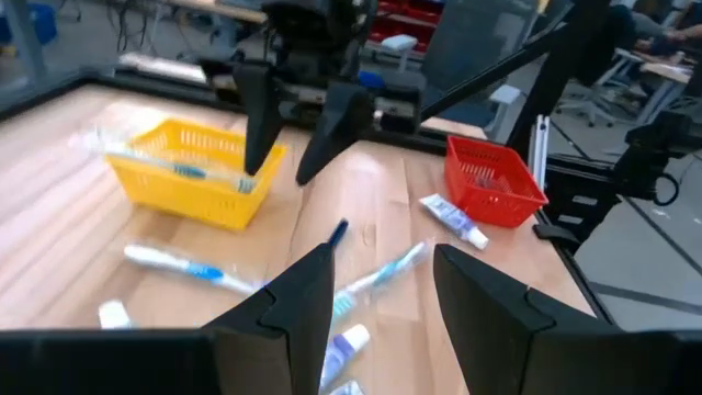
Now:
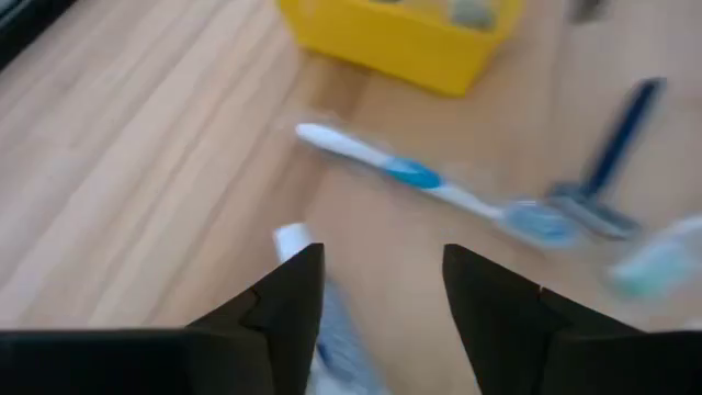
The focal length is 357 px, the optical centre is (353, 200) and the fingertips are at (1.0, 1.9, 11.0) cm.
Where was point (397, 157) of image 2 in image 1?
[195, 263]
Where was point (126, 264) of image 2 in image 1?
out of view
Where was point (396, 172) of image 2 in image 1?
[193, 272]
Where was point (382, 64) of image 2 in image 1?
[190, 211]
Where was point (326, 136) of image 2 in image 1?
[146, 252]
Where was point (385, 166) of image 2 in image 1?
[186, 269]
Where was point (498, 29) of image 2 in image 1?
[257, 192]
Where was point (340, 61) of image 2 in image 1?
[161, 210]
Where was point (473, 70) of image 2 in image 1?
[246, 215]
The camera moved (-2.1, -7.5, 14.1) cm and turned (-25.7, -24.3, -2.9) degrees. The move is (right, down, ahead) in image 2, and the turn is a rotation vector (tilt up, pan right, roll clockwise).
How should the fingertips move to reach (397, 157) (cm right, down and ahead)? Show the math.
Same point in image 1: (195, 263)
Lens distortion: small
Without the rotation = (195, 263) rotated by (25.7, 24.3, 2.9) degrees = (357, 95)
Shift in y = 95 − 157 = -62 px
Pixels from centre = 95 − 200 = -105 px
Depth = (focal length × move down − pixels from centre × move ahead) ÷ shift = (357 × (-7.5) − (-105) × 14.1) ÷ (-62) = (-2677.5 − (-1480.5)) ÷ (-62) = -1197 ÷ (-62) = 19.3 cm
Right of the camera = (x − centre x) × depth ÷ focal length = (397 − 353) × 19.3 ÷ 357 = 2.4 cm
Down from the camera = (y − centre y) × depth ÷ focal length = (157 − 200) × 19.3 ÷ 357 = -2.3 cm
Offset = (right, down, depth) − fingertips = (2.4, -2.3, 19.3) − (1.0, 1.9, 11.0) = (1.4, -4.2, 8.3) cm
Between the fingers? no
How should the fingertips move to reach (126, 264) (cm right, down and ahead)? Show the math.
Same point in image 1: out of view, so can't triangulate
Estimated depth ≈ 18.9 cm
Right of the camera ≈ -12.2 cm
Down from the camera ≈ 3.5 cm
Offset = (right, down, depth) − fingertips = (-12.2, 3.5, 18.9) − (1.0, 1.9, 11.0) = (-13.2, 1.6, 7.9) cm
Between the fingers? no
